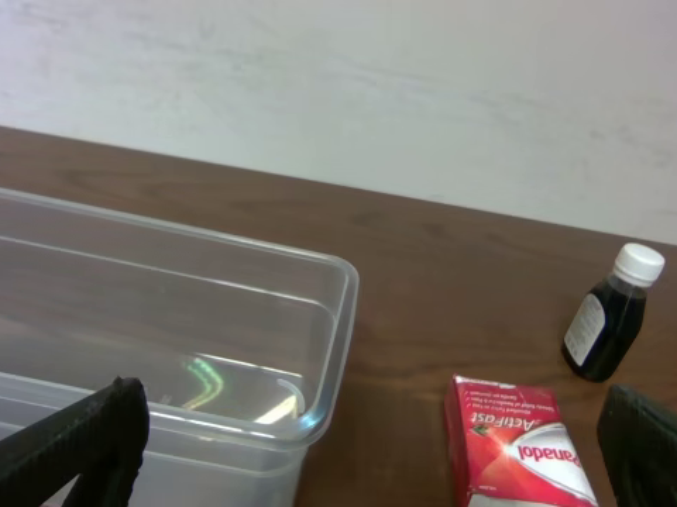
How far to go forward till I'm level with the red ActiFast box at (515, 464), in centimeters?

10.5

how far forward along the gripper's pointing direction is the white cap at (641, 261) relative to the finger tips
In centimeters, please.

22.4

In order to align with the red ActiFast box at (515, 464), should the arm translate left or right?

right

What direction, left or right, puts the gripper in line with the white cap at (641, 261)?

right

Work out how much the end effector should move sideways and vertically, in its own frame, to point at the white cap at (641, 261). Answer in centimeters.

right by 19.1 / down by 7.1

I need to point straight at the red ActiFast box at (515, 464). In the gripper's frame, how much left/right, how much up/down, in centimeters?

right by 7.7 / down by 13.6

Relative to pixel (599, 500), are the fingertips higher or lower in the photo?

higher

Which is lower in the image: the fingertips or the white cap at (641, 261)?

the fingertips

